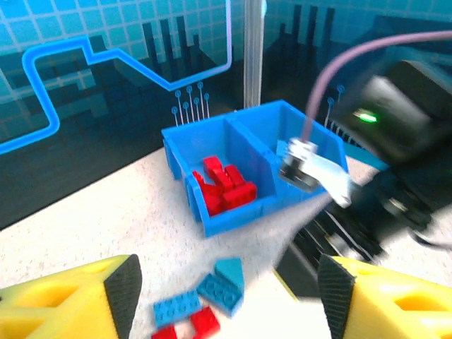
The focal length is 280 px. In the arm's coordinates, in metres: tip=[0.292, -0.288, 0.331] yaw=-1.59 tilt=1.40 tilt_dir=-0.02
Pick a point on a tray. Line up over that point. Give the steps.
Tray: pixel (240, 215)
Spot straight below the gripper: below the image
Error right in the image ≈ 0.015 m
Error up in the image ≈ 0.274 m
Image right, in the arm's axes = (cos(yaw), sin(yaw)) = (cos(-1.59), sin(-1.59)) = (-0.019, -1.000)
Image up, in the arm's axes = (-sin(yaw), cos(yaw)) = (1.000, -0.019)
Move = error right * image right + error up * image up = 0.015 * (-0.019, -1.000) + 0.274 * (1.000, -0.019) = (0.274, -0.020) m
Goal = tip + move = (0.292, -0.288) + (0.274, -0.020) = (0.566, -0.308) m
Length of the move = sqrt(0.274^2 + (-0.020)^2) = 0.275 m
Lined up before the move (within 0.02 m)? 0.275 >= 0.02, so no
